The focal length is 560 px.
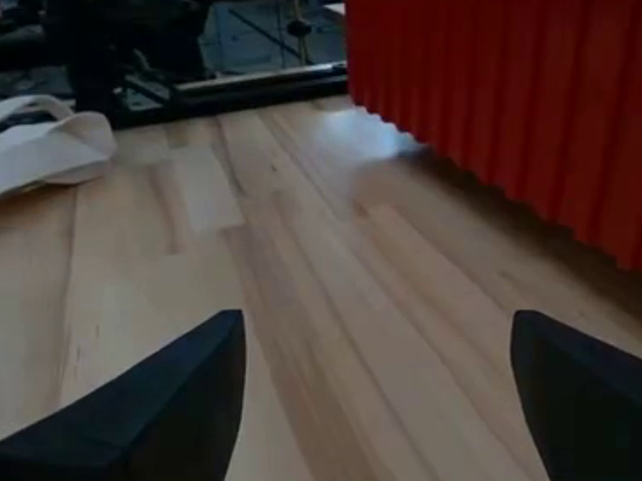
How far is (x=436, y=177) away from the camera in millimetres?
518

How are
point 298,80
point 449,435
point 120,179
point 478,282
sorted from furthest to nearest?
point 298,80 > point 120,179 > point 478,282 > point 449,435

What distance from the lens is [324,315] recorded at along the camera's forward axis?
349mm

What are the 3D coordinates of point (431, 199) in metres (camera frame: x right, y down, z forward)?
(0.095, -0.035, 0.480)

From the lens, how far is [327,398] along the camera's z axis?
0.289 metres

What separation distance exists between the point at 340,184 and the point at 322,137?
130 millimetres

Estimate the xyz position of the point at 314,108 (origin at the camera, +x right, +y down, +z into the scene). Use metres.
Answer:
(-0.009, -0.175, 0.735)

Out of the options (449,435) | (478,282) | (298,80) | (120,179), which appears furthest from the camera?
(298,80)

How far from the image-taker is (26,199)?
21.01 inches

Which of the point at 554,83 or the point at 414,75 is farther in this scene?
the point at 414,75

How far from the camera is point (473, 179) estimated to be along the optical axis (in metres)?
0.510

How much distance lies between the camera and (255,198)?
506 millimetres

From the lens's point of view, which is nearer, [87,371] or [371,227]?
[87,371]

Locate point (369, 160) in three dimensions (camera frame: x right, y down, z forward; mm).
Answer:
(49, -82, 567)

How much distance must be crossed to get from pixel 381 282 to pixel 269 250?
0.095m

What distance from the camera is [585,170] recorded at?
310mm

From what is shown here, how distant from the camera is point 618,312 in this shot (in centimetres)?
33.3

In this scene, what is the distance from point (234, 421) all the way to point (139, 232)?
38.9 centimetres

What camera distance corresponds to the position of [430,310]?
34.7cm

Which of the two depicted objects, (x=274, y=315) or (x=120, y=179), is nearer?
(x=274, y=315)

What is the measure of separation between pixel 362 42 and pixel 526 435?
1.312 ft

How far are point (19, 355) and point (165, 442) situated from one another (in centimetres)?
31.6

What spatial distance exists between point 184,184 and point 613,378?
0.505 metres
